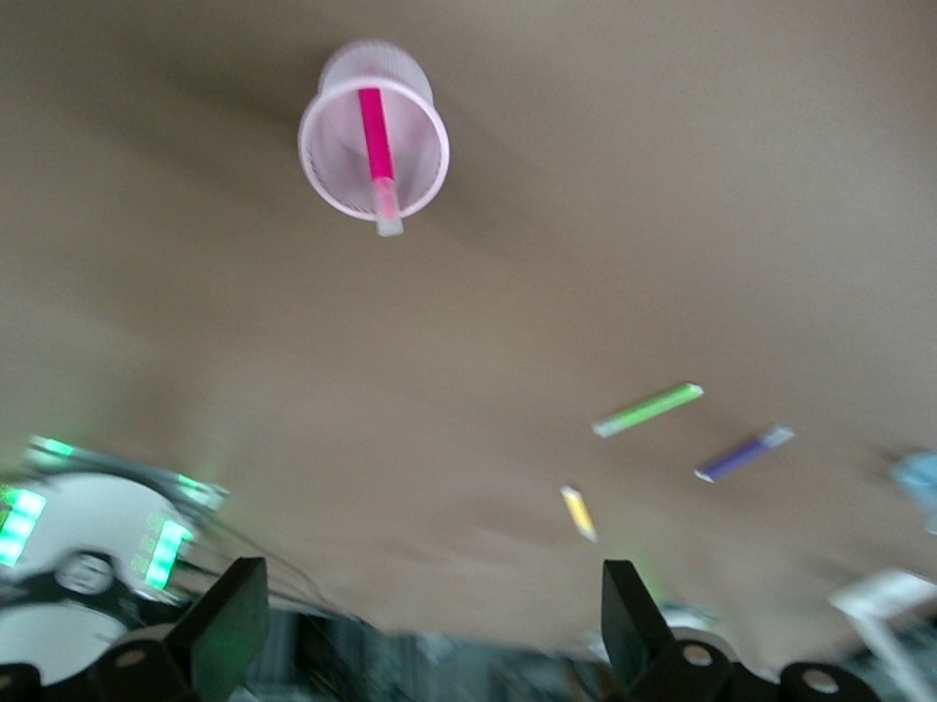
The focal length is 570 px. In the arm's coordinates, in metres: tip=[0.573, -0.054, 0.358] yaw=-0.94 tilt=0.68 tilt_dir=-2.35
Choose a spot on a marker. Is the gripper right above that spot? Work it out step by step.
Marker: pixel (376, 135)
Where the gripper would land: (393, 115)
Error right in the picture ≈ -0.012 m
Error up in the picture ≈ 0.005 m (measured in the arm's xy plane; from this camera angle, the point appears below the landing spot)
Picture right, in the arm's axes = (cos(yaw), sin(yaw)) = (cos(-0.94), sin(-0.94)) = (0.590, -0.808)
Picture up, in the arm's axes = (-sin(yaw), cos(yaw)) = (0.808, 0.590)
Move = error right × picture right + error up × picture up = -0.012 × (0.590, -0.808) + 0.005 × (0.808, 0.590) = (-0.003, 0.013) m
New position = tip + move = (0.573, -0.054) + (-0.003, 0.013) = (0.570, -0.041) m
Length of the move = √((-0.003)² + 0.013²) = 0.013 m
Lined up (within 0.02 m)? 0.013 < 0.02, so yes
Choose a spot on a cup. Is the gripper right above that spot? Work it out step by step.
Cup: pixel (330, 154)
Where the gripper would land: (393, 115)
Error right in the picture ≈ -0.046 m
Error up in the picture ≈ -0.009 m
Picture right, in the arm's axes = (cos(yaw), sin(yaw)) = (cos(-0.94), sin(-0.94)) = (0.590, -0.808)
Picture up, in the arm's axes = (-sin(yaw), cos(yaw)) = (0.808, 0.590)
Move = error right × picture right + error up × picture up = -0.046 × (0.590, -0.808) + (-0.009) × (0.808, 0.590) = (-0.034, 0.032) m
New position = tip + move = (0.573, -0.054) + (-0.034, 0.032) = (0.539, -0.022) m
Length of the move = √((-0.034)² + 0.032²) = 0.047 m
Lined up (within 0.02 m)? 0.047 ≥ 0.02, so no
